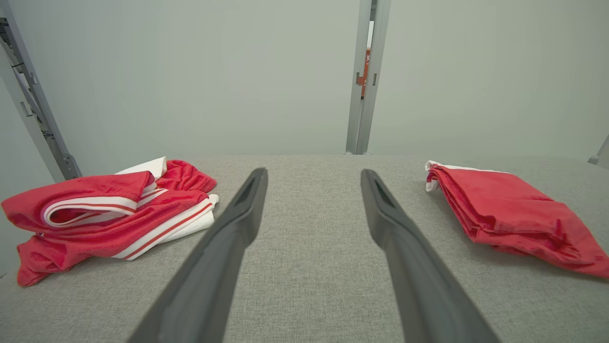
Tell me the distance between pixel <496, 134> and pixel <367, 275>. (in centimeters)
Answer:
86.0cm
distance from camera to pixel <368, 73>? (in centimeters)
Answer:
68.8cm
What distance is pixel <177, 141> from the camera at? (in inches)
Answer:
30.0in
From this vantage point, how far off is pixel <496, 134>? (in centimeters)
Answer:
79.4cm
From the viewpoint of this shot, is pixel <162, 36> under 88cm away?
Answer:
Yep
